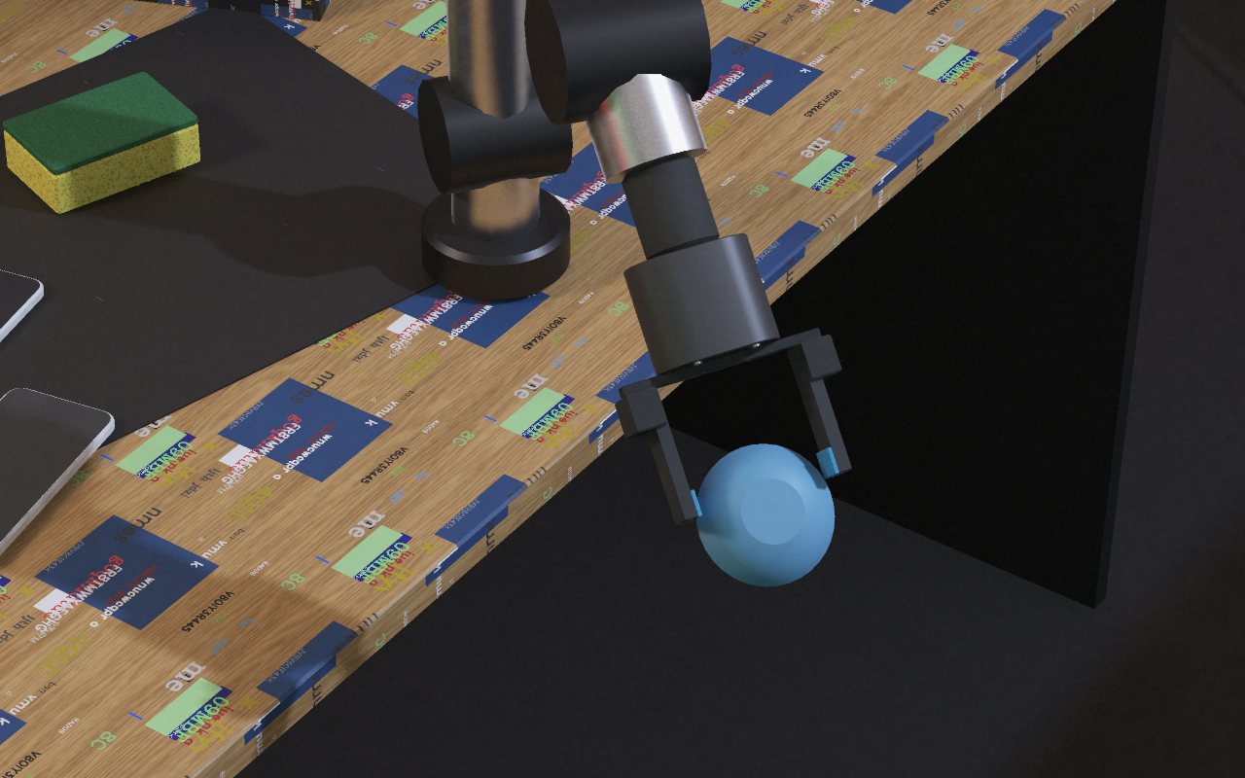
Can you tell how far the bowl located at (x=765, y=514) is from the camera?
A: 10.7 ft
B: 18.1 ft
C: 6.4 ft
C
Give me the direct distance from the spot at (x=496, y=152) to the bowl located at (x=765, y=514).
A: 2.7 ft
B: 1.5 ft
B
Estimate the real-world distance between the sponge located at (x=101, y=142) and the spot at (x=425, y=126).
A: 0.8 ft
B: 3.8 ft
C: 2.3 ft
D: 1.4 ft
A
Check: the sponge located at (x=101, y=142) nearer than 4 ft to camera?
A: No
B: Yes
A
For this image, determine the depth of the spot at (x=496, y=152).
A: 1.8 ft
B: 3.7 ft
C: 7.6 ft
C
